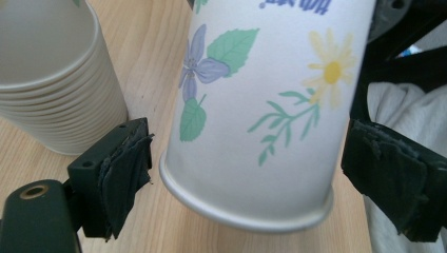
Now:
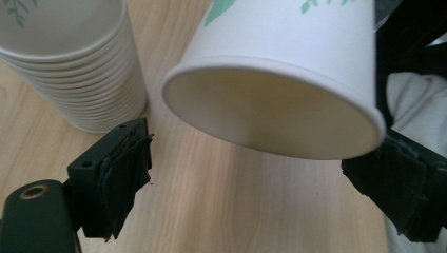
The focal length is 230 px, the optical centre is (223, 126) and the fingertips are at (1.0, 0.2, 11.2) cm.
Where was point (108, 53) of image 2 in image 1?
[83, 75]
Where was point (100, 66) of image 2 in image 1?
[76, 89]
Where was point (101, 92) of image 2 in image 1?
[77, 115]
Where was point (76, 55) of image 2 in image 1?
[47, 81]
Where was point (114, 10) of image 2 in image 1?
[87, 33]
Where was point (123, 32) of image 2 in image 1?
[98, 53]
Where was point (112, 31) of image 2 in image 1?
[86, 53]
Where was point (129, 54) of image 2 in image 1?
[105, 73]
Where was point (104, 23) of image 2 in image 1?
[76, 47]
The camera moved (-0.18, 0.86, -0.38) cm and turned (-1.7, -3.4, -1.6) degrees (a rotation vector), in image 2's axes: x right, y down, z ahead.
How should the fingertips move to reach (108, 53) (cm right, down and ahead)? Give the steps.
In image 1: (83, 75)
Lens distortion: small
Without the rotation = (83, 75) rotated by (1.7, 3.4, 1.6) degrees = (102, 66)
Disparity in y = 66 − 53 = 13 px
Pixels from centre = 66 − 126 = -60 px
Depth = (focal length × move down − pixels from centre × move ahead) ÷ disparity = (230 × 0.86 − (-60) × (-0.38)) ÷ 13 = (197.8 − 22.8) ÷ 13 = 175 ÷ 13 = 13.5 cm
Right of the camera = (x − centre x) × depth ÷ focal length = (108 − 223) × 13.5 ÷ 230 = -6.8 cm
Down from the camera = (y − centre y) × depth ÷ focal length = (53 − 126) × 13.5 ÷ 230 = -4.3 cm
Offset = (right, down, depth) − fingertips = (-6.8, -4.3, 13.5) − (1.0, 0.2, 11.2) = (-7.8, -4.5, 2.3) cm
Between the fingers? no
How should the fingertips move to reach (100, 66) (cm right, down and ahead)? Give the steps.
In image 1: (76, 89)
Lens distortion: small
Without the rotation = (76, 89) rotated by (1.7, 3.4, 1.6) degrees = (95, 80)
Disparity in y = 80 − 66 = 14 px
Pixels from centre = 80 − 126 = -46 px
Depth = (focal length × move down − pixels from centre × move ahead) ÷ disparity = (230 × 0.86 − (-46) × (-0.38)) ÷ 14 = (197.8 − 17.48) ÷ 14 = 180.32 ÷ 14 = 12.9 cm
Right of the camera = (x − centre x) × depth ÷ focal length = (100 − 223) × 12.9 ÷ 230 = -6.9 cm
Down from the camera = (y − centre y) × depth ÷ focal length = (66 − 126) × 12.9 ÷ 230 = -3.4 cm
Offset = (right, down, depth) − fingertips = (-6.9, -3.4, 12.9) − (1.0, 0.2, 11.2) = (-7.9, -3.6, 1.7) cm
Between the fingers? no
